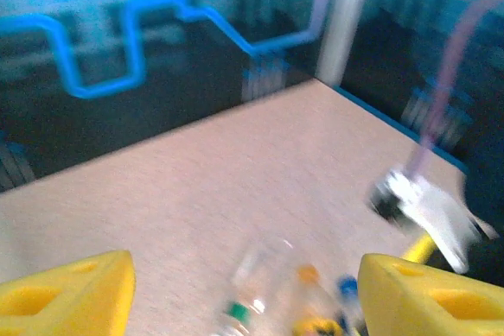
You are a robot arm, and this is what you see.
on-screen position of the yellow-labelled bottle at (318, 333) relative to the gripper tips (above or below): below
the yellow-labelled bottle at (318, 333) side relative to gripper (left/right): right
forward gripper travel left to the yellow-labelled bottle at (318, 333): 7.4 inches
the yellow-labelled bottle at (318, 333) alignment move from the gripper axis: right 3.5 inches and down 12.1 inches
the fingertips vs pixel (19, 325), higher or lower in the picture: higher
